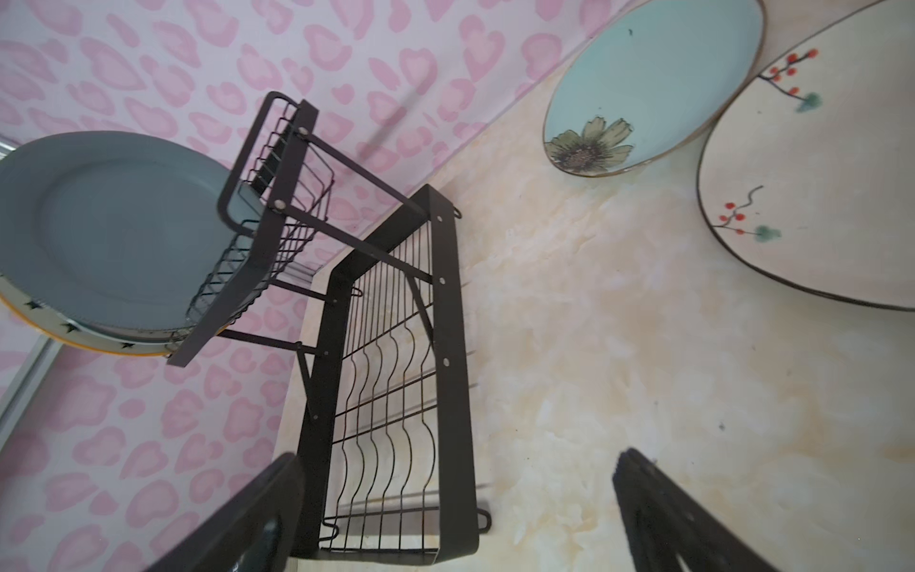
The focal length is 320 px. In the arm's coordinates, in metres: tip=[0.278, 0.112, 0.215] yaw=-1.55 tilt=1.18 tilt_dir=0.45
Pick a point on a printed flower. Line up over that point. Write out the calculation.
Printed flower: pixel (586, 153)
Going straight down, the gripper lands at: (663, 479)
Error right in the image: about 0.015 m (measured parallel to the ground, though from here the point appears left of the landing spot)
Error up in the image: about 0.295 m
Image right, in the arm's axes = (cos(yaw), sin(yaw)) = (cos(-1.55), sin(-1.55)) = (0.021, -1.000)
Image up, in the arm's axes = (-sin(yaw), cos(yaw)) = (1.000, 0.021)
Move = error right * image right + error up * image up = 0.015 * (0.021, -1.000) + 0.295 * (1.000, 0.021) = (0.295, -0.009) m
Goal = tip + move = (0.278, 0.112) + (0.295, -0.009) = (0.573, 0.103) m
Length of the move = sqrt(0.295^2 + (-0.009)^2) = 0.295 m
Lined up already (within 0.02 m)? 0.295 >= 0.02, so no
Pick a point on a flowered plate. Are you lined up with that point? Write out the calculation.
Flowered plate: pixel (808, 163)
Going straight down, the gripper lands at: (663, 479)
Error right in the image: about 0.147 m
Error up in the image: about 0.179 m
Image right, in the arm's axes = (cos(yaw), sin(yaw)) = (cos(-1.55), sin(-1.55)) = (0.021, -1.000)
Image up, in the arm's axes = (-sin(yaw), cos(yaw)) = (1.000, 0.021)
Move = error right * image right + error up * image up = 0.147 * (0.021, -1.000) + 0.179 * (1.000, 0.021) = (0.182, -0.143) m
Goal = tip + move = (0.278, 0.112) + (0.182, -0.143) = (0.460, -0.031) m
Length of the move = sqrt(0.182^2 + (-0.143)^2) = 0.231 m
Lined up (within 0.02 m)? 0.231 >= 0.02, so no
